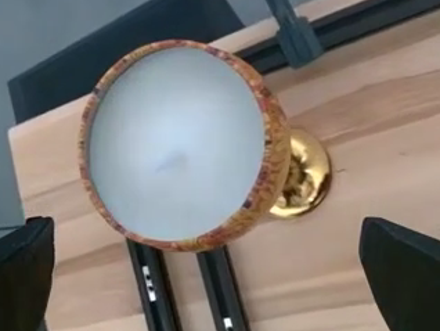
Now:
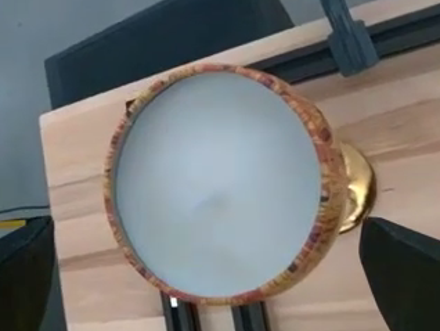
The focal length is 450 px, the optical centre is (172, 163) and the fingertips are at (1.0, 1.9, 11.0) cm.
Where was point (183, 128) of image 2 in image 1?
[147, 99]
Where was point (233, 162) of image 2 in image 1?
[190, 125]
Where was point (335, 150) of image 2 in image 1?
[275, 106]
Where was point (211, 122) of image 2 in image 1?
[169, 92]
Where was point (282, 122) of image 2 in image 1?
[229, 85]
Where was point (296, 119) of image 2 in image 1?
[239, 79]
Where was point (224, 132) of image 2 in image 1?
[181, 99]
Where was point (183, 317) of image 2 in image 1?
[161, 309]
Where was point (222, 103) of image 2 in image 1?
[178, 75]
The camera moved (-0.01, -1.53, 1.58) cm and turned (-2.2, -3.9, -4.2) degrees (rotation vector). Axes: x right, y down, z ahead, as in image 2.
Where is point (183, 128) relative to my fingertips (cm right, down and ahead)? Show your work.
Same point in image 1: (147, 99)
Lens distortion: small
Corrected for the turn = (147, 99) rotated by (2.2, 3.9, 4.2) degrees = (183, 81)
Disparity in y = 81 - 128 = -47 px
Pixels from centre = 81 - 163 = -82 px
Depth = (focal length * move down - pixels from centre * move ahead) / disparity = (450 * (-1.53) - (-82) * 1.58) / (-47) = (-688.5 - (-129.56)) / (-47) = -558.94 / (-47) = 11.9 cm
Right of the camera = (x - centre x) * depth / focal length = (183 - 172) * 11.9 / 450 = 0.3 cm
Down from the camera = (y - centre y) * depth / focal length = (128 - 163) * 11.9 / 450 = -0.9 cm
Offset = (right, down, depth) - fingertips = (0.3, -0.9, 11.9) - (1.0, 1.9, 11.0) = (-0.7, -2.8, 0.9) cm
Would the fingertips close on that exact spot? no
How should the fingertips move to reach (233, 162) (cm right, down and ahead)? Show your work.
Same point in image 1: (190, 125)
Lens distortion: small
Corrected for the turn = (190, 125) rotated by (2.2, 3.9, 4.2) degrees = (224, 110)
Disparity in y = 110 - 162 = -52 px
Pixels from centre = 110 - 163 = -53 px
Depth = (focal length * move down - pixels from centre * move ahead) / disparity = (450 * (-1.53) - (-53) * 1.58) / (-52) = (-688.5 - (-83.74)) / (-52) = -604.76 / (-52) = 11.6 cm
Right of the camera = (x - centre x) * depth / focal length = (233 - 172) * 11.6 / 450 = 1.6 cm
Down from the camera = (y - centre y) * depth / focal length = (162 - 163) * 11.6 / 450 = 0.0 cm
Offset = (right, down, depth) - fingertips = (1.6, 0.0, 11.6) - (1.0, 1.9, 11.0) = (0.6, -1.9, 0.6) cm
Would the fingertips close on that exact spot? maybe
